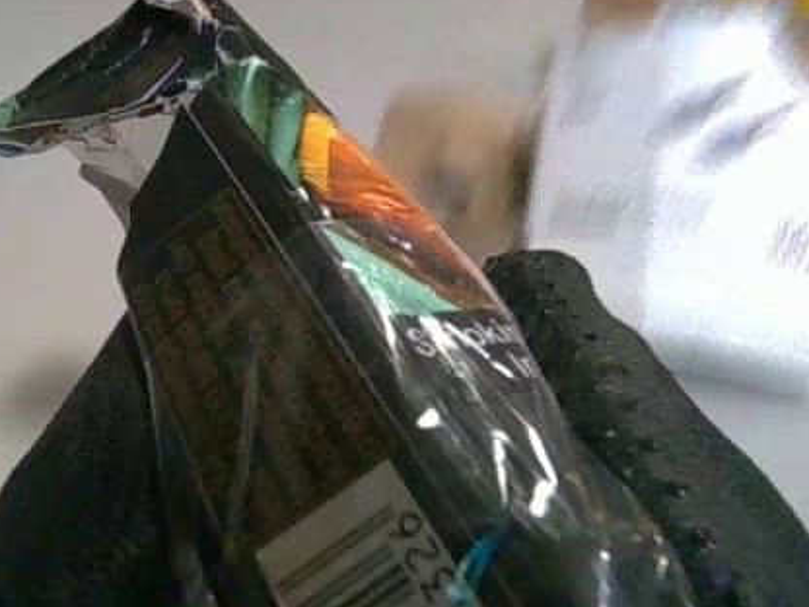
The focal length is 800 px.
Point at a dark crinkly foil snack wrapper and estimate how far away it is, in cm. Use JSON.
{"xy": [399, 518], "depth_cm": 5.6}
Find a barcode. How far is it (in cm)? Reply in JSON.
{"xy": [360, 576], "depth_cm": 5.7}
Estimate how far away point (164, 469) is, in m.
0.065
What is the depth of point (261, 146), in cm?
6.7
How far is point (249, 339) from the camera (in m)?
0.062
